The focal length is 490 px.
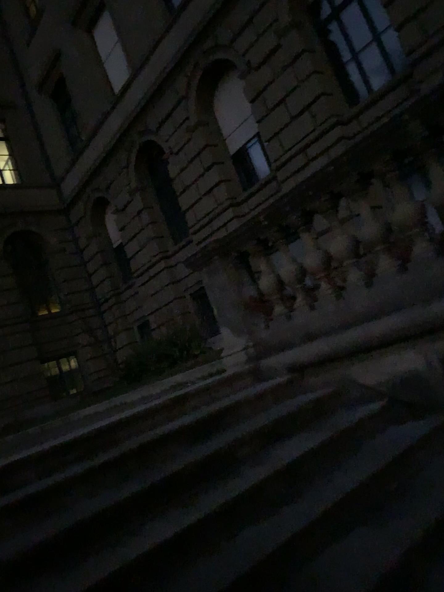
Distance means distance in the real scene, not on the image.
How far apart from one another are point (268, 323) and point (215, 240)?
823 mm

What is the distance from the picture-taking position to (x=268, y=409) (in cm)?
308

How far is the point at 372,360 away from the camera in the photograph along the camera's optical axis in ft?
10.2

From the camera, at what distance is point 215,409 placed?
3105 mm

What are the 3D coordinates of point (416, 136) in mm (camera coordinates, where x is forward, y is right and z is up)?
(2787, 1110, 870)

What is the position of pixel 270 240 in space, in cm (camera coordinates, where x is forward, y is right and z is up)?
(385, 39, 39)

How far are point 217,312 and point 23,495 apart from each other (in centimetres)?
230

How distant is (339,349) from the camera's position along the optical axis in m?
3.17

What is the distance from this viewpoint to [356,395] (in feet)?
10.3

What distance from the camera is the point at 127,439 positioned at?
2809 millimetres

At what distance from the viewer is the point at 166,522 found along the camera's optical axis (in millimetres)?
2002

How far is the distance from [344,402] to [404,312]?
68cm

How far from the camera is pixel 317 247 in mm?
3535

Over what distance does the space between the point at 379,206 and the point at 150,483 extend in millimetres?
2128

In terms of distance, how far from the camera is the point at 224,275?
4.20 meters

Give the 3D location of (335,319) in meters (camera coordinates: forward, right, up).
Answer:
(3.44, 0.80, -0.21)
